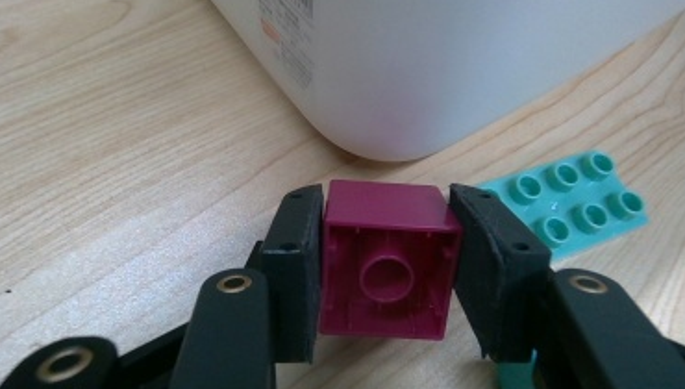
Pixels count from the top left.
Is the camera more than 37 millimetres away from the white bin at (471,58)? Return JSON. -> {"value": true}
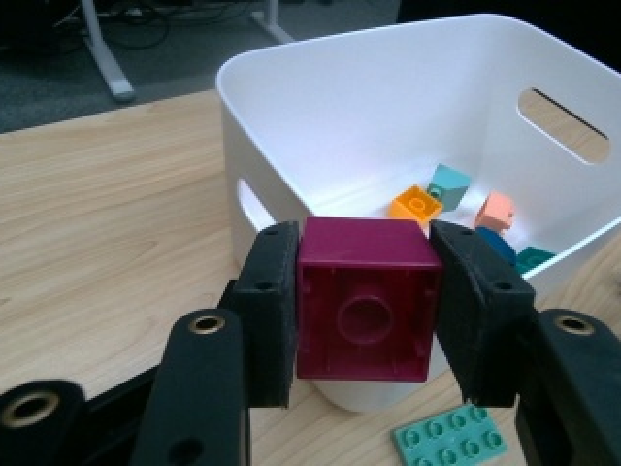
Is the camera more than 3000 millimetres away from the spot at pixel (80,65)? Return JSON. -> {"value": false}
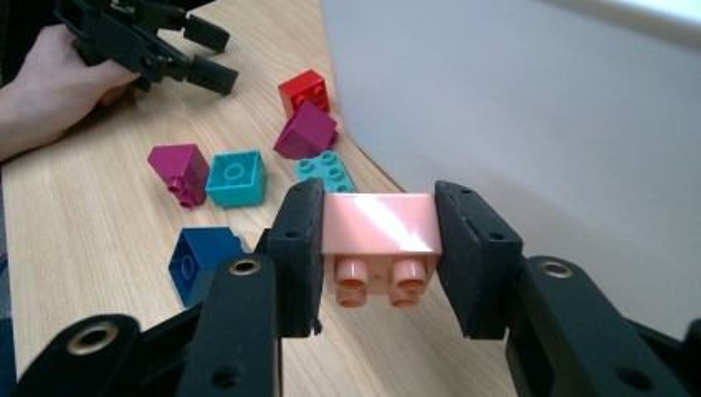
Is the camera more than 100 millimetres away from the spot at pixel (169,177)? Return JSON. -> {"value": true}
